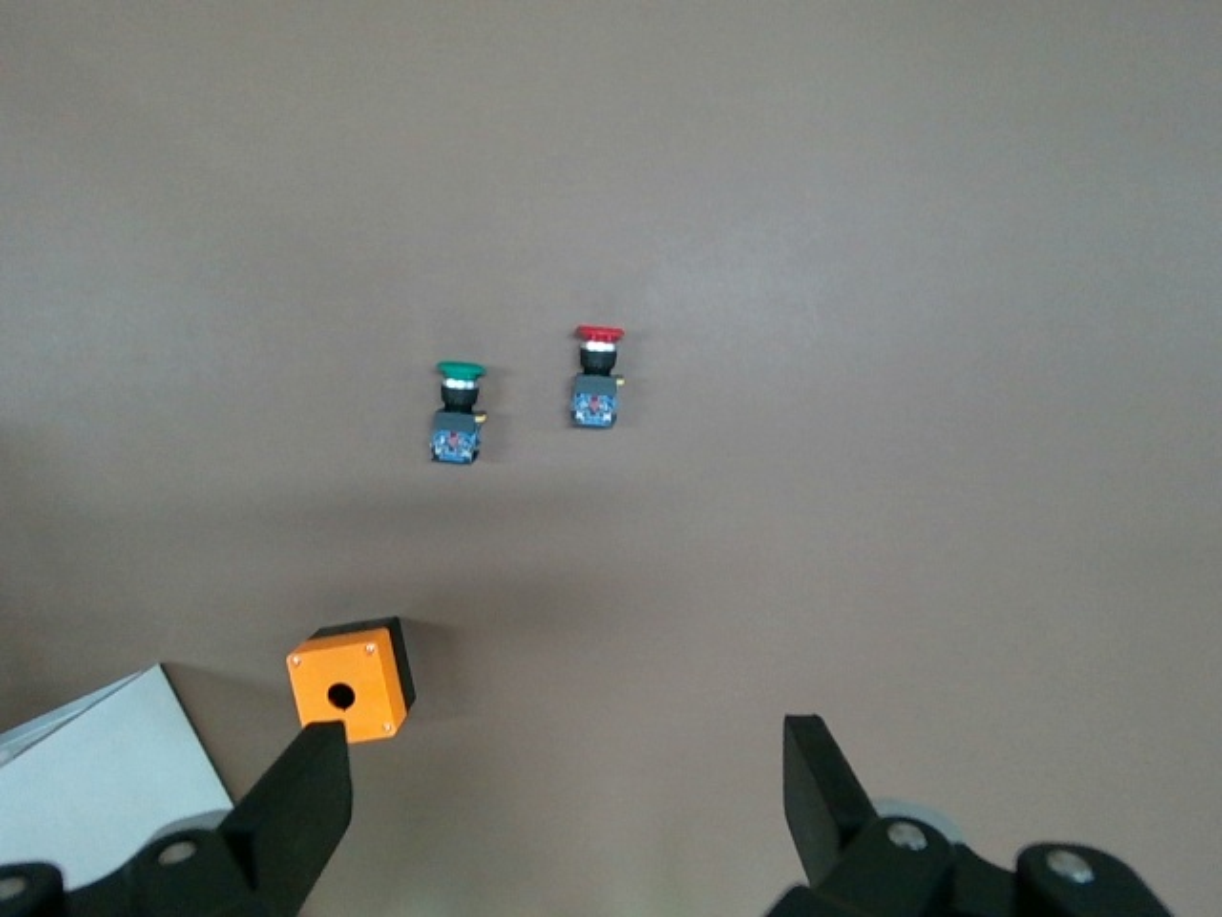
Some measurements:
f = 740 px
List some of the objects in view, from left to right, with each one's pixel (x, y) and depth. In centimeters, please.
white box: [88, 782], 50.7 cm
orange and black box: [358, 673], 56.6 cm
small toy figure: [457, 428], 58.0 cm
small toy figure: [594, 400], 57.7 cm

